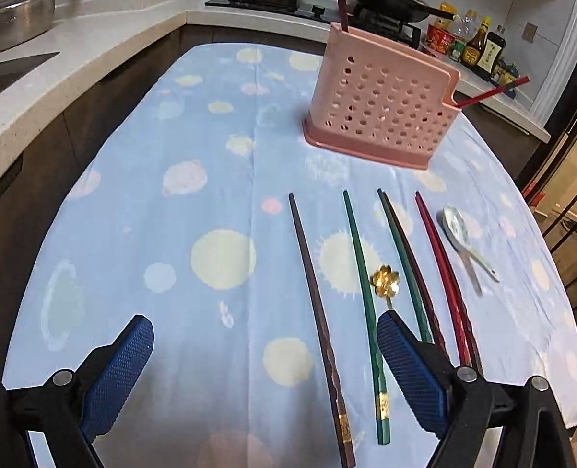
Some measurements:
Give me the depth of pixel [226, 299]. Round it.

0.20 meters

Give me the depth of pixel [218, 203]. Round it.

0.26 meters

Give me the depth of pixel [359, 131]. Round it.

0.33 meters

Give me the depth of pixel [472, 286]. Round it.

0.27 meters

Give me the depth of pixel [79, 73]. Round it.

0.28 meters

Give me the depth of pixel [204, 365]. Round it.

0.17 meters

